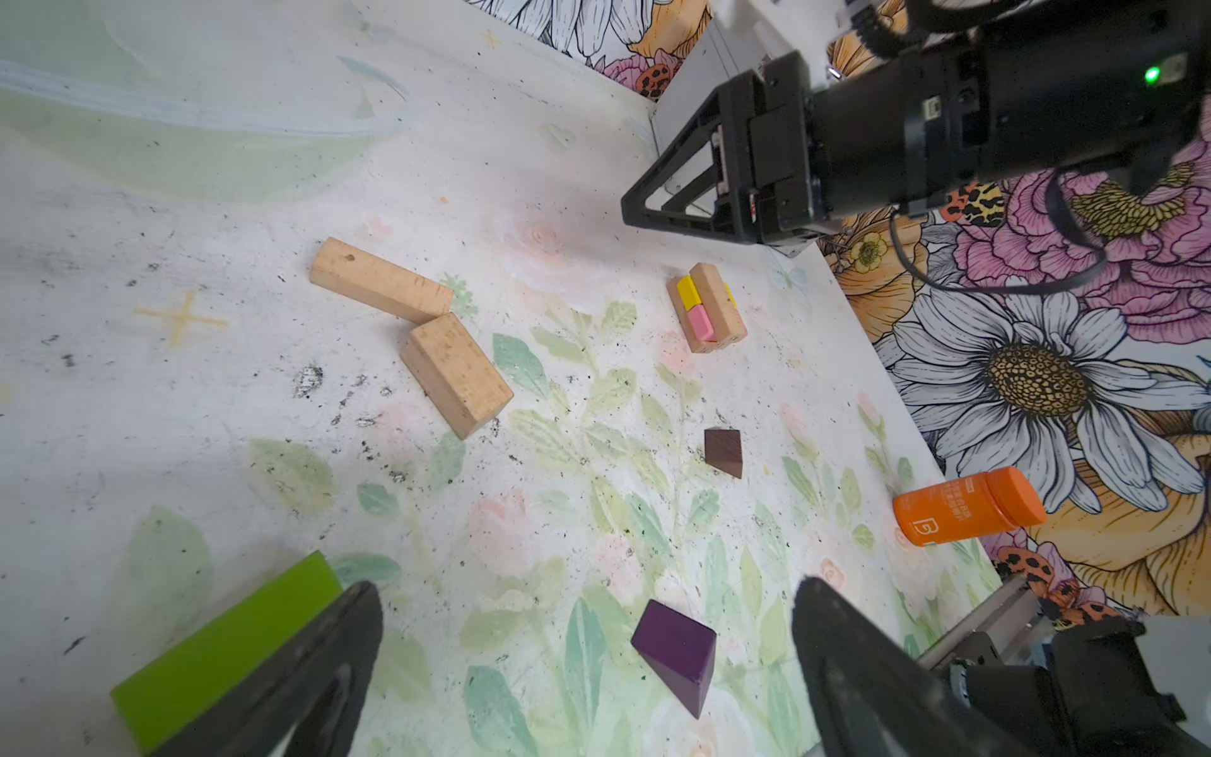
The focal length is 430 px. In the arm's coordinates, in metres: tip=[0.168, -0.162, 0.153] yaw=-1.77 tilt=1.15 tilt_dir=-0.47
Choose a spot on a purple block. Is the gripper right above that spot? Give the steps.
Purple block: at (675, 642)
Where the gripper would land: (424, 648)
Error right in the picture ≈ 0.135 m
Error up in the picture ≈ 0.005 m
Picture right, in the arm's axes = (cos(yaw), sin(yaw)) = (cos(-1.77), sin(-1.77)) = (-0.198, -0.980)
Picture up, in the arm's axes = (-sin(yaw), cos(yaw)) = (0.980, -0.198)
Move = error right × picture right + error up × picture up = 0.135 × (-0.198, -0.980) + 0.005 × (0.980, -0.198) = (-0.022, -0.133) m
New position = tip + move = (0.168, -0.162) + (-0.022, -0.133) = (0.146, -0.295) m
Length of the move = √((-0.022)² + (-0.133)²) = 0.135 m
Lined up (within 0.02 m)? 0.135 ≥ 0.02, so no
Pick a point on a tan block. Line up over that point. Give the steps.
Tan block: at (456, 374)
Where the gripper would land: (424, 648)
Error right in the picture ≈ -0.016 m (measured parallel to the ground, though from here the point appears right of the landing spot)
Error up in the picture ≈ 0.117 m
Picture right, in the arm's axes = (cos(yaw), sin(yaw)) = (cos(-1.77), sin(-1.77)) = (-0.198, -0.980)
Picture up, in the arm's axes = (-sin(yaw), cos(yaw)) = (0.980, -0.198)
Move = error right × picture right + error up × picture up = -0.016 × (-0.198, -0.980) + 0.117 × (0.980, -0.198) = (0.118, -0.007) m
New position = tip + move = (0.168, -0.162) + (0.118, -0.007) = (0.286, -0.169) m
Length of the move = √(0.118² + (-0.007)²) = 0.118 m
Lined up before moving (within 0.02 m)? 0.118 ≥ 0.02, so no
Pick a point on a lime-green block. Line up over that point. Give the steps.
Lime-green block: at (187, 679)
Where the gripper would land: (424, 648)
Error right in the picture ≈ -0.078 m
Error up in the picture ≈ -0.012 m
Picture right, in the arm's axes = (cos(yaw), sin(yaw)) = (cos(-1.77), sin(-1.77)) = (-0.198, -0.980)
Picture up, in the arm's axes = (-sin(yaw), cos(yaw)) = (0.980, -0.198)
Move = error right × picture right + error up × picture up = -0.078 × (-0.198, -0.980) + (-0.012) × (0.980, -0.198) = (0.004, 0.079) m
New position = tip + move = (0.168, -0.162) + (0.004, 0.079) = (0.172, -0.083) m
Length of the move = √(0.004² + 0.079²) = 0.079 m
Lined up before moving (within 0.02 m)? 0.079 ≥ 0.02, so no
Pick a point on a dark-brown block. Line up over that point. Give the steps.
Dark-brown block: at (725, 455)
Where the gripper would land: (424, 648)
Error right in the picture ≈ 0.208 m
Error up in the picture ≈ 0.128 m
Picture right, in the arm's axes = (cos(yaw), sin(yaw)) = (cos(-1.77), sin(-1.77)) = (-0.198, -0.980)
Picture up, in the arm's axes = (-sin(yaw), cos(yaw)) = (0.980, -0.198)
Move = error right × picture right + error up × picture up = 0.208 × (-0.198, -0.980) + 0.128 × (0.980, -0.198) = (0.084, -0.229) m
New position = tip + move = (0.168, -0.162) + (0.084, -0.229) = (0.252, -0.391) m
Length of the move = √(0.084² + (-0.229)²) = 0.244 m
Lined up before moving (within 0.02 m)? 0.244 ≥ 0.02, so no
